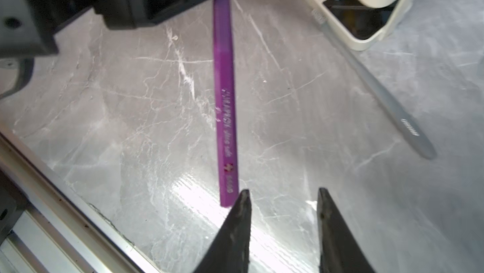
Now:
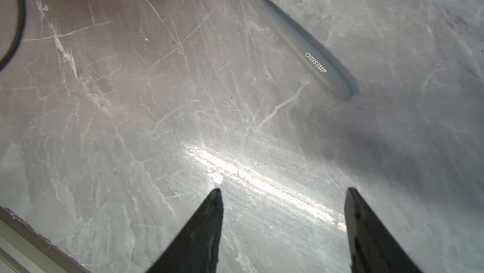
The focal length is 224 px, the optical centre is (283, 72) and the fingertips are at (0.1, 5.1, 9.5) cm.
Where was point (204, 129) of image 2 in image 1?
[308, 162]
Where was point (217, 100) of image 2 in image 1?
[321, 140]
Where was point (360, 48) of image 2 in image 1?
[440, 123]
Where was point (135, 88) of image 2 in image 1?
[248, 118]
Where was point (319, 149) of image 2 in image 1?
[406, 195]
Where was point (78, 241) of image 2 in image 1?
[165, 248]
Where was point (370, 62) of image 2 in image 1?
[447, 135]
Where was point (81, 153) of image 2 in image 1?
[185, 164]
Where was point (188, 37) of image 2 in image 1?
[302, 87]
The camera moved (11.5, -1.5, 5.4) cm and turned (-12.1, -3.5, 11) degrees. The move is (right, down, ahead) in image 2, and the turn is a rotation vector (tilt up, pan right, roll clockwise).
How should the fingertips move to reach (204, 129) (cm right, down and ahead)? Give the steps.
Same point in image 1: (308, 162)
Lens distortion: small
Corrected for the turn = (308, 162) rotated by (12.1, 3.5, -11) degrees = (332, 104)
Disparity in x = 332 − 204 = 128 px
Pixels from centre = 332 − 283 = 49 px
Depth = (focal length × move right − pixels from centre × move ahead) ÷ disparity = (224 × 11.5 − 49 × 5.4) ÷ 128 = (2576 − 264.6) ÷ 128 = 2311.4 ÷ 128 = 18.1 cm
Right of the camera ≈ -6.4 cm
Down from the camera ≈ 4.3 cm
Offset = (right, down, depth) − fingertips = (-6.4, 4.3, 18.1) − (0.1, 5.1, 9.5) = (-6.5, -0.8, 8.6) cm
Between the fingers? no
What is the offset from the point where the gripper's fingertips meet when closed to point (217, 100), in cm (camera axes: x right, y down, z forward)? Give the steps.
Same point in image 1: (321, 140)
Lens distortion: small
Corrected for the turn = (321, 140) rotated by (12.1, 3.5, -11) degrees = (341, 82)
Disparity in x = 341 − 217 = 124 px
Pixels from centre = 341 − 283 = 58 px
Depth = (focal length × move right − pixels from centre × move ahead) ÷ disparity = (224 × 11.5 − 58 × 5.4) ÷ 124 = (2576 − 313.2) ÷ 124 = 2262.8 ÷ 124 = 18.2 cm
Right of the camera ≈ -5.5 cm
Down from the camera ≈ 2.1 cm
Offset = (right, down, depth) − fingertips = (-5.5, 2.1, 18.2) − (0.1, 5.1, 9.5) = (-5.6, -3.0, 8.7) cm
Between the fingers? no
